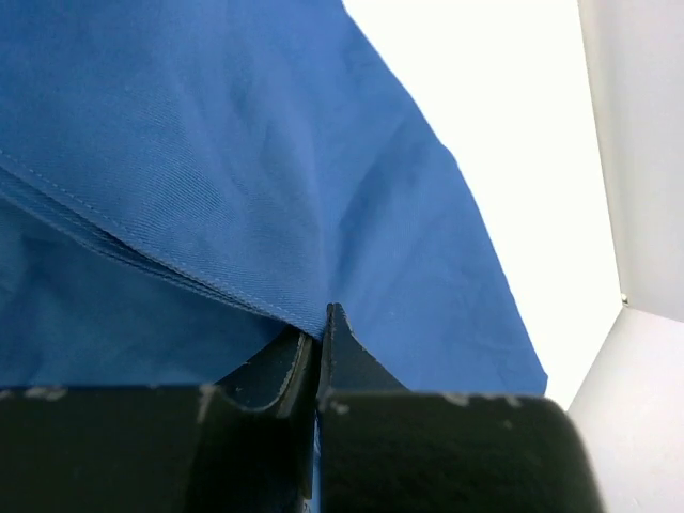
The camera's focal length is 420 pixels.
Prompt: how far past the surface at (39,422) is the surface at (548,281), depth-wise
Answer in centimeters. A rough figure will do.
Response: ~56 centimetres

Prompt: Give the depth of the surface at (593,417) relative to the camera. Answer in centimeters. A rough figure will do.
Response: ~82 centimetres

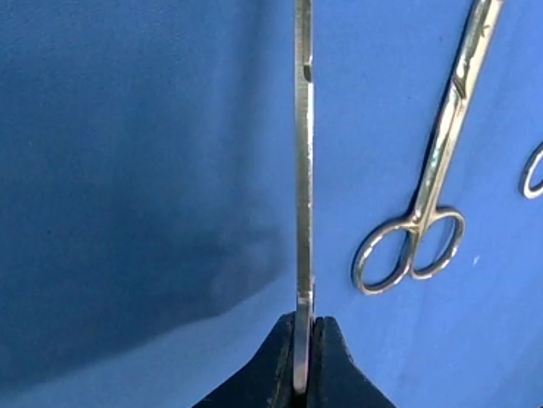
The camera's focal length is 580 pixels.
Prompt: Give the depth of the surface at (179,278) relative to the camera. Answer in centimeters. A rough figure will do.
Response: ~14 centimetres

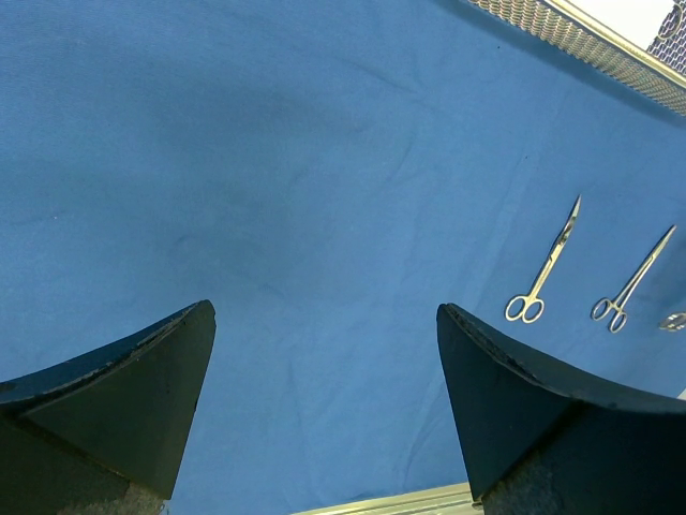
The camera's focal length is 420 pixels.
Prompt: Give the depth of the surface at (358,269) relative to the camera. Answer in centimeters. A rough figure will do.
Response: ~32 centimetres

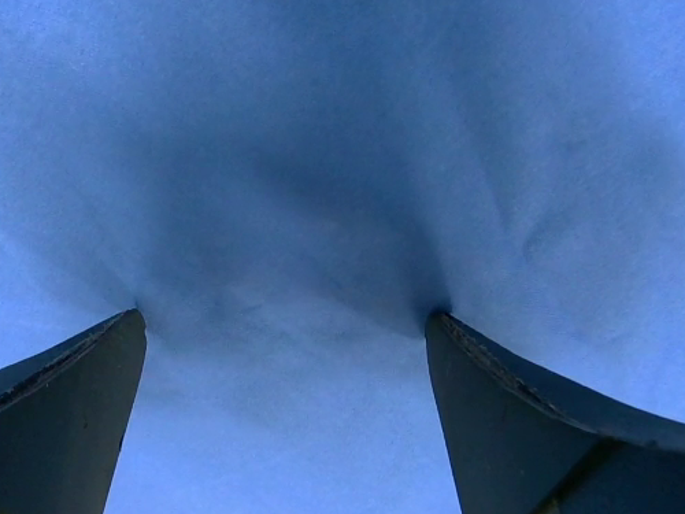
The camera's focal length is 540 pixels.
Prompt: Give the depth of the surface at (437,278) relative to the camera. Answer in centimeters. A rough figure will do.
Response: ~14 centimetres

